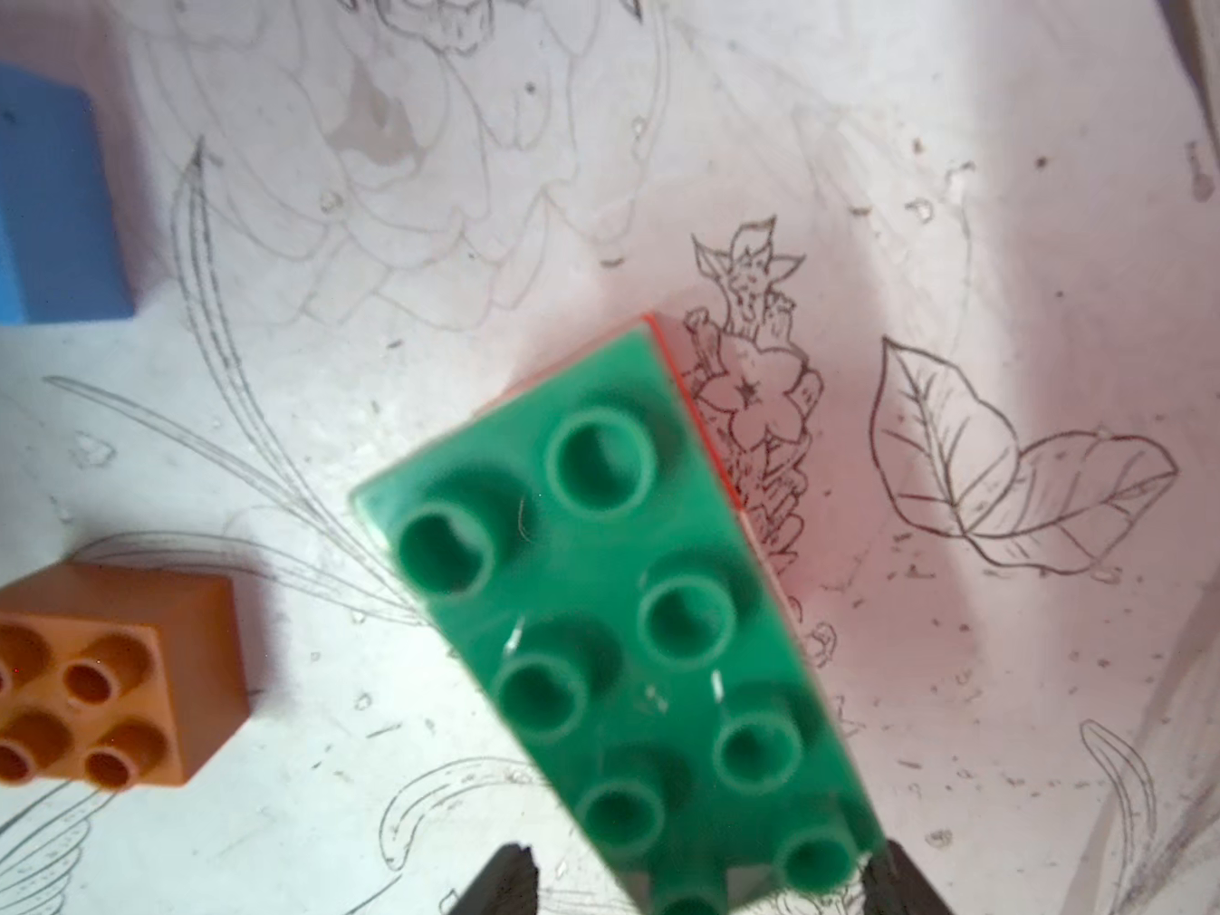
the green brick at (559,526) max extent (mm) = 58
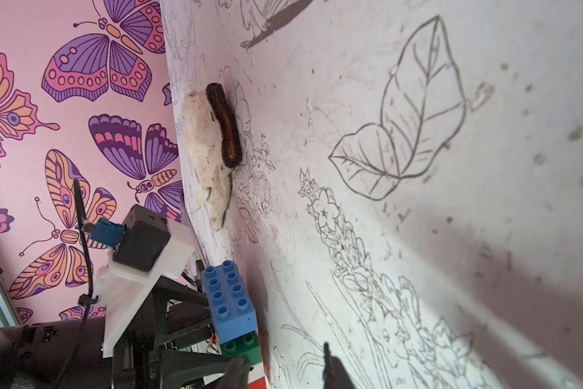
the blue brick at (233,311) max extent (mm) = 65
